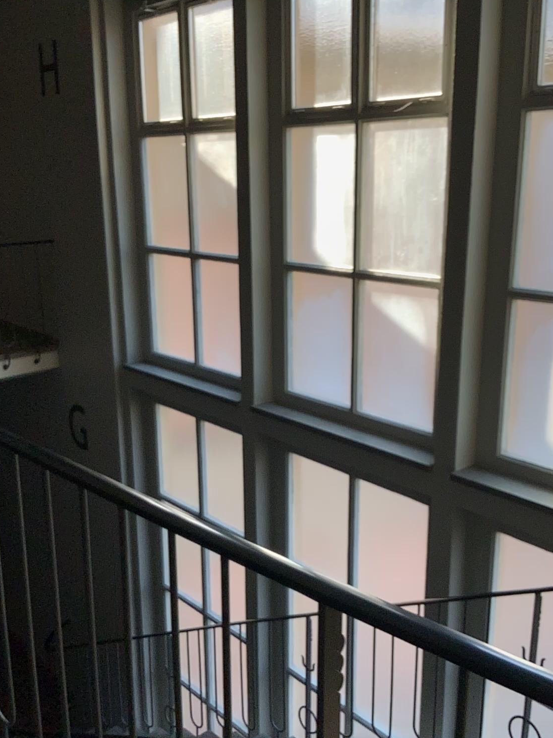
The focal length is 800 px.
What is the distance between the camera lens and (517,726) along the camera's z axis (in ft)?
11.5

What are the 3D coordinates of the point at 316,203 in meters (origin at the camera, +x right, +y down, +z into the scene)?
(0.25, -1.01, 4.93)

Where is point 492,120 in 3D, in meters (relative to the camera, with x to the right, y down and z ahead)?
(0.98, -1.12, 3.65)

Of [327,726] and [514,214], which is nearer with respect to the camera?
[327,726]

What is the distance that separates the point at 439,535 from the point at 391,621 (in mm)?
3255

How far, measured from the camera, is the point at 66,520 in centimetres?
162

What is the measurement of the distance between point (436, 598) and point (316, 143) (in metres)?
2.73

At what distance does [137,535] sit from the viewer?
1.42 metres

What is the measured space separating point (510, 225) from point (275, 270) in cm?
167

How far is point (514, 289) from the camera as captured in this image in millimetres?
3798

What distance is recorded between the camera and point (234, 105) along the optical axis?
16.4ft

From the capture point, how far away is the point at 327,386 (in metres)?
4.98

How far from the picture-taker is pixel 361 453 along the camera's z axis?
4622 mm

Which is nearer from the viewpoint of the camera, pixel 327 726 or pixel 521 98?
pixel 327 726

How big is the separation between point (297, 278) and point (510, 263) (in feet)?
5.20

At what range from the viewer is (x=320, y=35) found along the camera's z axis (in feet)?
15.0

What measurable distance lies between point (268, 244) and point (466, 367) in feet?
5.34

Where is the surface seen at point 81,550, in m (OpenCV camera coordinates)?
(-0.39, 0.36, 1.60)

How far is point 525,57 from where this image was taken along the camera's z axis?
3564mm

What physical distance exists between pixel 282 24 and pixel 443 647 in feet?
14.5
